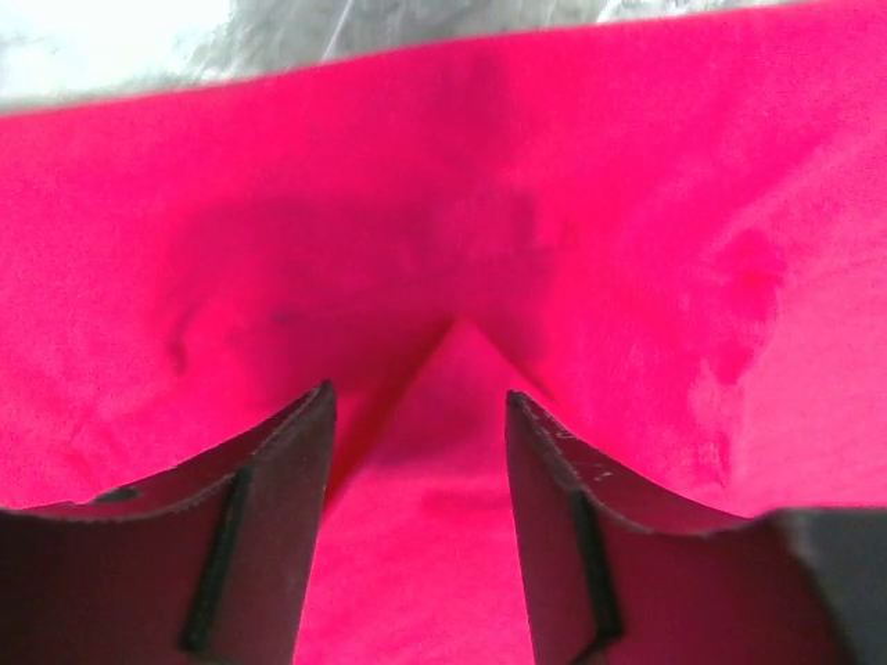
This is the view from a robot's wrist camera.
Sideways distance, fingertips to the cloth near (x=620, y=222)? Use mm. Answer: Right by 57mm
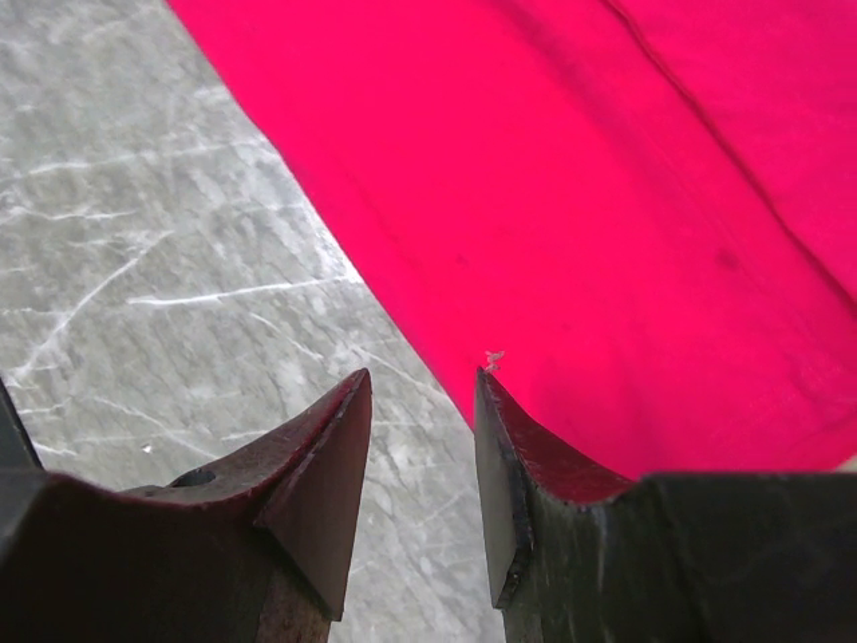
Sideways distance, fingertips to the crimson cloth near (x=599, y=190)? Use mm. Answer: Right by 76mm
